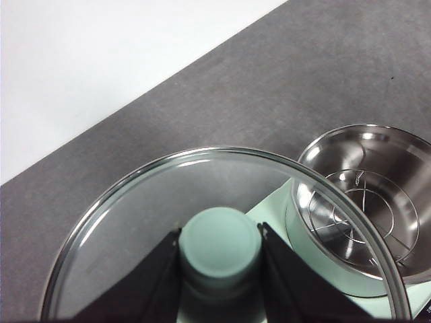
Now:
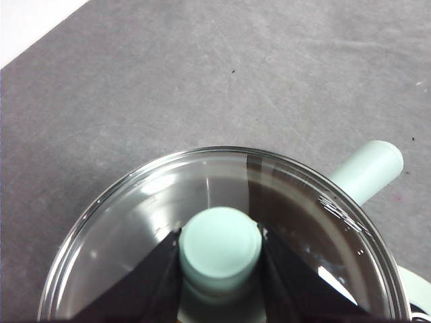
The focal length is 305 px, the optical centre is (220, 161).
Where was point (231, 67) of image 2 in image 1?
[391, 74]
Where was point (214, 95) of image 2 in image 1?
[372, 93]
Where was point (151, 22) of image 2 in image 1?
[332, 26]
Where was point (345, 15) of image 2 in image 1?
out of view
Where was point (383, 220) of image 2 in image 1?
out of view
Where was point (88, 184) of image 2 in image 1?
[270, 132]
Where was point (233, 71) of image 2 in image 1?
[392, 78]
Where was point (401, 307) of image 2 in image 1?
moved
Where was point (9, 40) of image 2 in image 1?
[232, 24]
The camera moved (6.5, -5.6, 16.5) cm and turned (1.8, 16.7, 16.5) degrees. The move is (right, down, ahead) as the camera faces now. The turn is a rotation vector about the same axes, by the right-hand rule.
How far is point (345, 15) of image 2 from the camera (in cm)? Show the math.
In image 1: out of view, so can't triangulate
Estimated depth ≈ 50.5 cm
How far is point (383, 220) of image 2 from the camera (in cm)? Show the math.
In image 1: out of view, so can't triangulate
Estimated depth ≈ 31.8 cm
